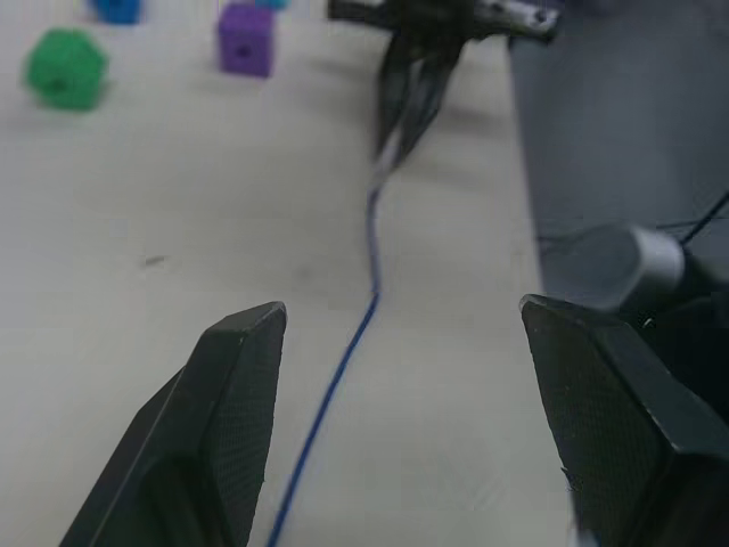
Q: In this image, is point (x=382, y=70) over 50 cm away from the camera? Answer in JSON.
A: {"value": false}
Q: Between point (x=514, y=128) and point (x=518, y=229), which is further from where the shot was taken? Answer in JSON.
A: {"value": "point (x=514, y=128)"}
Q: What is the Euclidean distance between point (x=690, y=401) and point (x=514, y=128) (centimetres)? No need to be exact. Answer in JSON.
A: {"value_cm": 23}
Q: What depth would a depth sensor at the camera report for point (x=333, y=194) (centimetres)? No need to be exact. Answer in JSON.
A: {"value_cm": 22}
